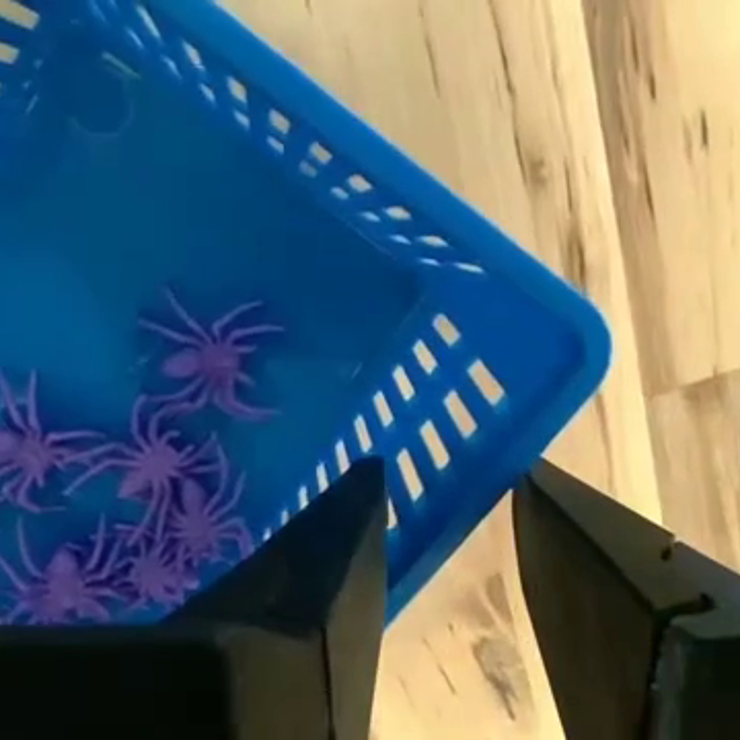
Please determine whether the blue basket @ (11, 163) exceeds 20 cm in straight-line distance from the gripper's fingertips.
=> no
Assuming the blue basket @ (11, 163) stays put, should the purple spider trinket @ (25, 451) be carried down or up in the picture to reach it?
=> up
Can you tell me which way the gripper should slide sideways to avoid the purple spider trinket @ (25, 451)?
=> right
